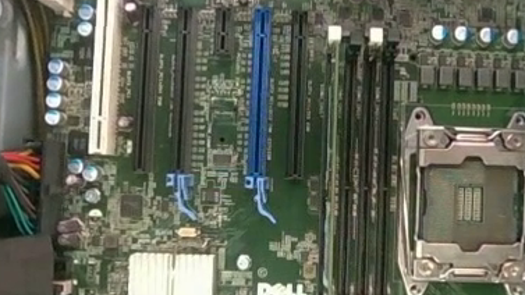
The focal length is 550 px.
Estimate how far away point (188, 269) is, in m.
0.29
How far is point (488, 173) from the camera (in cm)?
30.1
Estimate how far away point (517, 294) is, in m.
0.30
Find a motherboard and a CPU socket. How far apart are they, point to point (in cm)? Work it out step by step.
Motherboard: at (341, 138), depth: about 30.2 cm
CPU socket: at (469, 180), depth: about 30.1 cm
Gap across the image: about 7.4 cm
Depth gap = 30.2 - 30.1 = 0.1 cm
Straight-line distance = sqrt(gap across the image^2 + depth gap^2) = sqrt(7.4^2 + 0.1^2) = 7.4 cm
